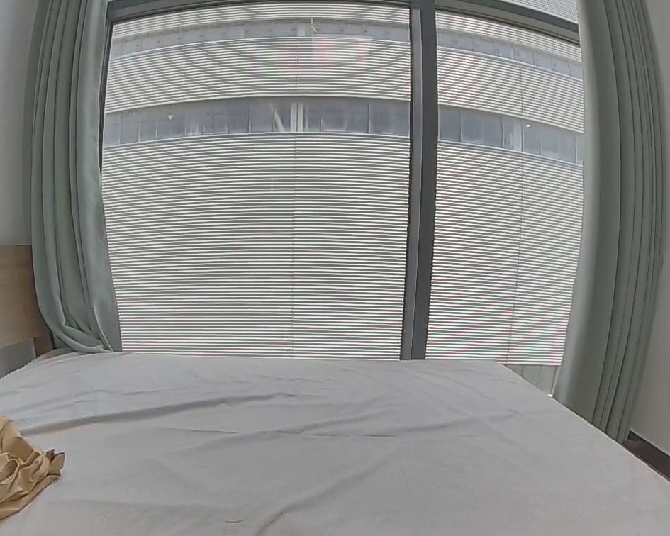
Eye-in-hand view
Input: Looking at this photo, what's the depth of the surface at (106, 147) (feet)? Roughly is fine. Spell it out.
Output: Five feet.
Input: I need to know which of the surface at (435, 87) and the surface at (292, 444) is farther from the camera.
Output: The surface at (435, 87).
Input: What's the distance from my viewpoint to the surface at (363, 212) (feet)? Roughly is fine. Spell it out.
Output: Five feet.
Input: The surface at (363, 212) is how far from the surface at (644, 263) (feet)? Roughly is fine. Spell it out.
Output: Four feet.
Input: Does the surface at (166, 201) fall at a range of less than 3.7 feet from the camera?
Output: No.
Input: i need the depth for the surface at (332, 76)
Use feet. Roughly is fine. Spell it out.
Output: Five feet.
